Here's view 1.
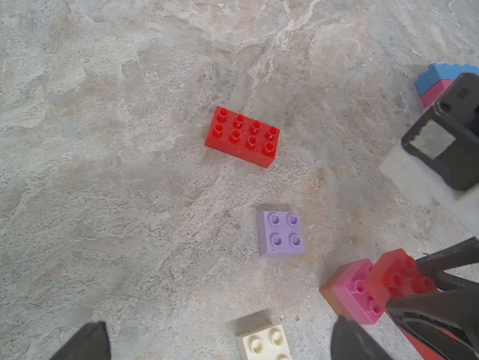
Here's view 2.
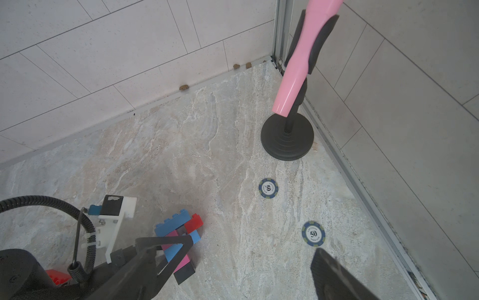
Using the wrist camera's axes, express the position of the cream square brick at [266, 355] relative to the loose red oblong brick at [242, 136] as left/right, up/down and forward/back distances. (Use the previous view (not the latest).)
right 0.5 inches, down 5.6 inches, back 2.4 inches
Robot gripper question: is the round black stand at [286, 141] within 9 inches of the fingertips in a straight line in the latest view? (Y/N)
N
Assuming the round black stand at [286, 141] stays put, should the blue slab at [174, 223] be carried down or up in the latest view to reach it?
up
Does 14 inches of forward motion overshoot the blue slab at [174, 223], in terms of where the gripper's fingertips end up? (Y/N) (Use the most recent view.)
Y
